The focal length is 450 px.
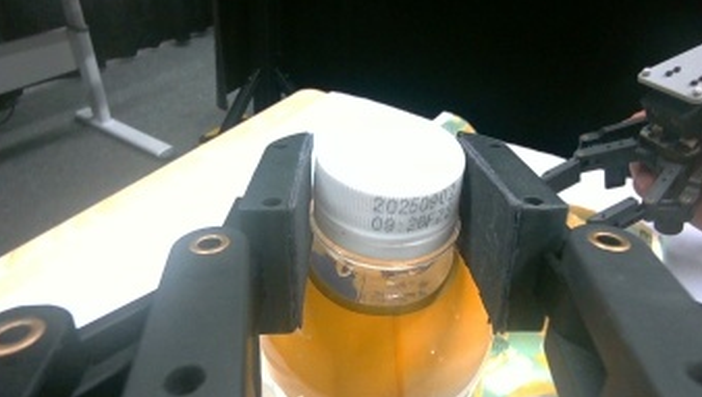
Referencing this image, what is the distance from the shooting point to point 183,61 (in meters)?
2.282

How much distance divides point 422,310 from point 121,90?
2178mm

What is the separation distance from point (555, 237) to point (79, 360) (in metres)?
0.075

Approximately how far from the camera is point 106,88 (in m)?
1.968

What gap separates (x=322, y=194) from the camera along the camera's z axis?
0.093 m

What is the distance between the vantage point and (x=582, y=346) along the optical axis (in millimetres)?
71

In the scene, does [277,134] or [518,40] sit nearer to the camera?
[277,134]

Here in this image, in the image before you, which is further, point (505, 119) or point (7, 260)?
point (505, 119)

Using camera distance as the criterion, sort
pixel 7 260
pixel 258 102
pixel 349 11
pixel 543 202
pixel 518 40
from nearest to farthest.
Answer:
1. pixel 543 202
2. pixel 7 260
3. pixel 518 40
4. pixel 349 11
5. pixel 258 102

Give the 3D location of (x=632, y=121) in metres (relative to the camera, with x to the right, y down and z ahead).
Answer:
(0.247, -0.068, 0.389)

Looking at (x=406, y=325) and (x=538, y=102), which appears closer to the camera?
(x=406, y=325)

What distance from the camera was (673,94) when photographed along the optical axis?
1.052 ft

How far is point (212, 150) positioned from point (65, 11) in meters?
1.300

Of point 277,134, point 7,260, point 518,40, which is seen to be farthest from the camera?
point 518,40

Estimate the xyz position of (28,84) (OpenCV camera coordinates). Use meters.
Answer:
(-1.070, -0.379, 1.469)

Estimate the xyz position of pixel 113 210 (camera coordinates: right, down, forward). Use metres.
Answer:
(-0.238, 0.012, 0.449)

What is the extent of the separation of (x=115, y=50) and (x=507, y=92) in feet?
6.168

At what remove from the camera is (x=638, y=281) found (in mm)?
64

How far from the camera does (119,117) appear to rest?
1.771 metres

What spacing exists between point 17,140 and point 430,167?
1.944 m

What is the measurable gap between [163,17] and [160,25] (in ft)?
0.143

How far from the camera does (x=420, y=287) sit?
0.097 m

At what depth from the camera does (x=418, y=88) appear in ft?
4.219
